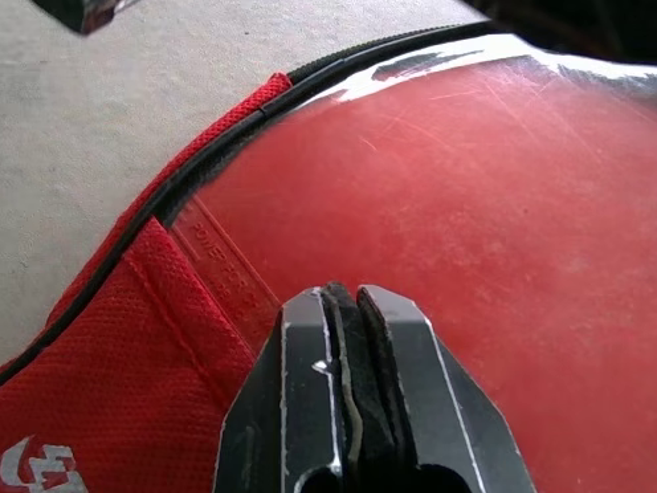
the surface at [32, 216] camera depth = 11.8 cm
viewer distance to the surface at [447, 118] = 13.5 cm
the surface at [653, 366] or the surface at [146, 98] farther away = The surface at [146, 98]
